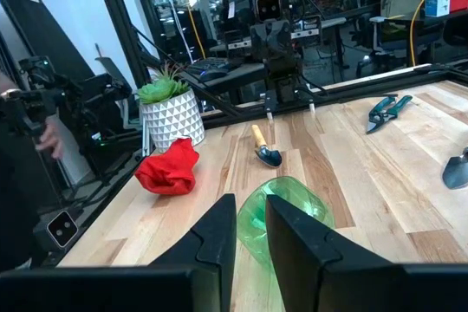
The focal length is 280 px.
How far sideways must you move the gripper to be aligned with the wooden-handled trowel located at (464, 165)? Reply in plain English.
To line the gripper up with the wooden-handled trowel located at (464, 165), it needs to move 29.2 centimetres right.
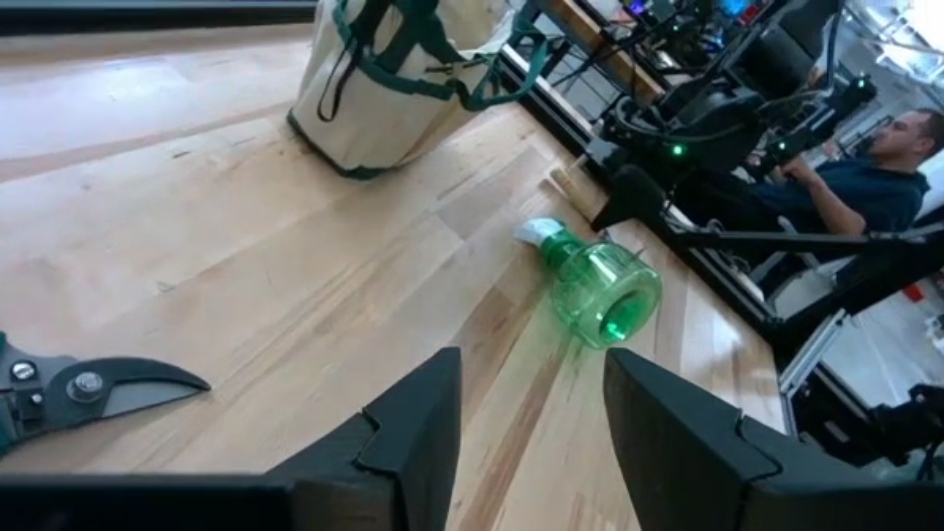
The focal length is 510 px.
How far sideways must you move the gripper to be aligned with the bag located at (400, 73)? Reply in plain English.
To line the gripper up with the bag located at (400, 73), it needs to move 7.2 centimetres left.
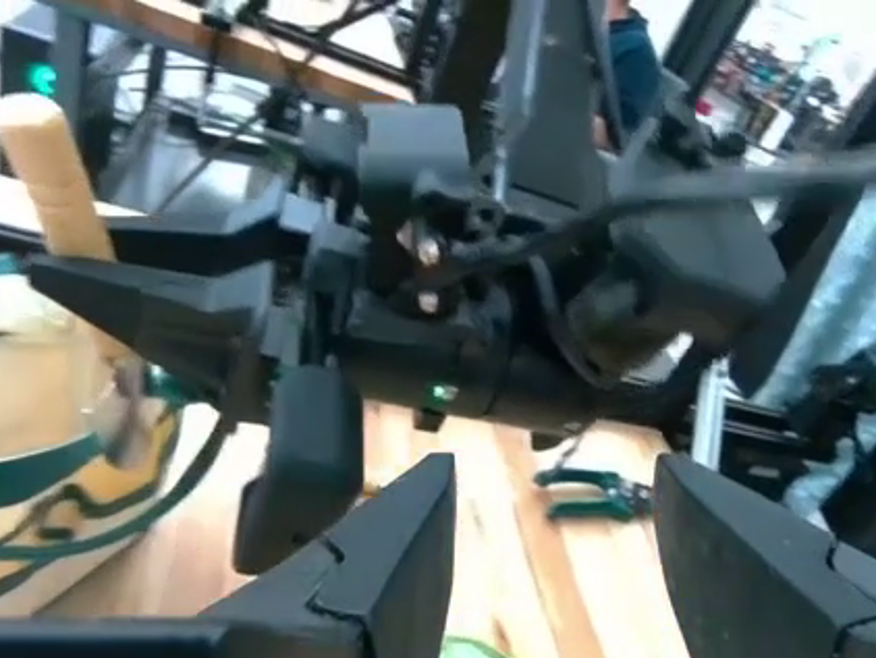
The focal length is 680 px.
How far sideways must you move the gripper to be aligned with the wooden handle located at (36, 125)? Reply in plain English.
To line the gripper up with the wooden handle located at (36, 125), it needs to move 14.1 centimetres left.
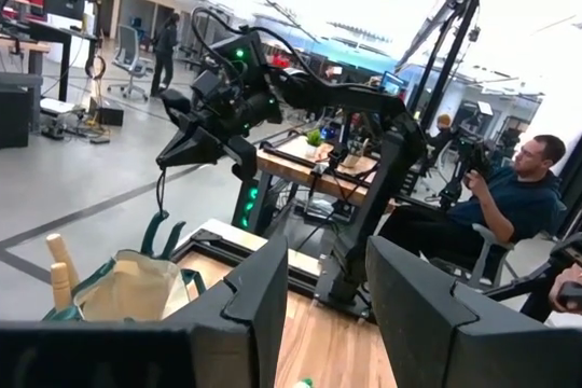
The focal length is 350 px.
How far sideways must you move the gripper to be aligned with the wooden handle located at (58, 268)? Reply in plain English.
To line the gripper up with the wooden handle located at (58, 268), it needs to move 28.7 centimetres left.
